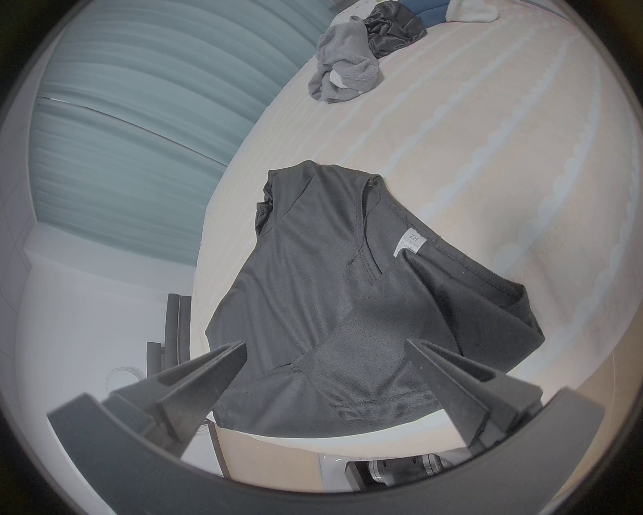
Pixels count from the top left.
From the camera, how far is the point at column 433, row 115?
A) 0.24 metres B) 0.10 metres C) 0.15 metres
C) 0.15 metres

Which of these two is further from the camera: the point at column 277, row 231, the point at column 343, row 176?
A) the point at column 277, row 231 B) the point at column 343, row 176
A) the point at column 277, row 231

Depth reading at the point at column 336, row 345?
A) 0.16 metres B) 0.08 metres
A) 0.16 metres

Of the point at column 376, row 175 and the point at column 454, row 217, which has the smaller depth?
A) the point at column 376, row 175 B) the point at column 454, row 217
B) the point at column 454, row 217

